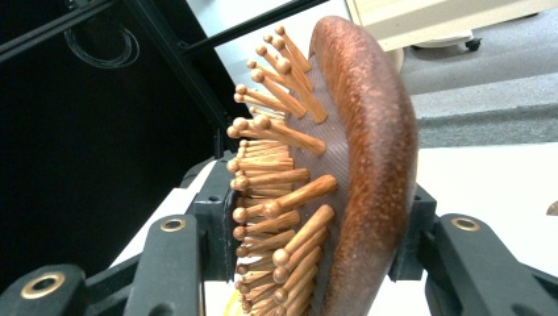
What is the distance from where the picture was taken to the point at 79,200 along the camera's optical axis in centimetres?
113.8

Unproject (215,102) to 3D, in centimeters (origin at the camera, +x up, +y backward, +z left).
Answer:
(27.7, -143.1, 31.5)

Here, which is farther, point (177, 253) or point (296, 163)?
point (296, 163)

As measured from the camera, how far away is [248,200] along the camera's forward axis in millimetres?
91

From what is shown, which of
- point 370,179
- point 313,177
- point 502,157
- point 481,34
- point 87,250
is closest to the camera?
point 370,179

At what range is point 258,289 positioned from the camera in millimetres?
92

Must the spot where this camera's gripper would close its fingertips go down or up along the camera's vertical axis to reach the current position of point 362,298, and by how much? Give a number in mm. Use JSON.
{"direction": "down", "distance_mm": 28}

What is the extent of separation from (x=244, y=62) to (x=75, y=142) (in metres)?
0.865

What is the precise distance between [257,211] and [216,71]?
137.1cm

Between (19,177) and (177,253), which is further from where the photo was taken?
(19,177)

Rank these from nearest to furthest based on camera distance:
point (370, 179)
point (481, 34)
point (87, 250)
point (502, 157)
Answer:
point (370, 179) → point (502, 157) → point (87, 250) → point (481, 34)

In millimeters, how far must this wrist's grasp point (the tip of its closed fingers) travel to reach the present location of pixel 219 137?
1413

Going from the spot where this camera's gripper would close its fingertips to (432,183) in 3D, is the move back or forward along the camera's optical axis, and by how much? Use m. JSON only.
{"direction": "forward", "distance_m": 0.202}

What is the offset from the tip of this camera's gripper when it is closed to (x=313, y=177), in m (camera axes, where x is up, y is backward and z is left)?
(0.001, 0.026, -0.002)

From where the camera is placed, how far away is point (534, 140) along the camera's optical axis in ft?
3.211

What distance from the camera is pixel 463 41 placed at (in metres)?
1.501

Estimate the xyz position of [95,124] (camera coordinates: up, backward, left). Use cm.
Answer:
(13.7, -117.7, 75.7)

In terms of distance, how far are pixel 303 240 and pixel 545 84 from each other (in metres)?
1.513

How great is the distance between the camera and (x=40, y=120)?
1038 millimetres

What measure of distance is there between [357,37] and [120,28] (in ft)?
4.790

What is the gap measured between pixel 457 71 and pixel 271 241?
1.681 meters

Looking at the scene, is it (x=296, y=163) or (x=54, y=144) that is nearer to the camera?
(x=296, y=163)

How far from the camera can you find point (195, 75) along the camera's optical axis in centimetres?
135.0

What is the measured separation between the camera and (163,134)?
1399 millimetres

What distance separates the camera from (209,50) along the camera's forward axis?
128.6 centimetres

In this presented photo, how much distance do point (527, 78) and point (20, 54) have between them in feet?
6.303

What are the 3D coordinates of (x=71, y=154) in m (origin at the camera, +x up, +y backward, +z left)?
(0.011, -1.115, 0.811)
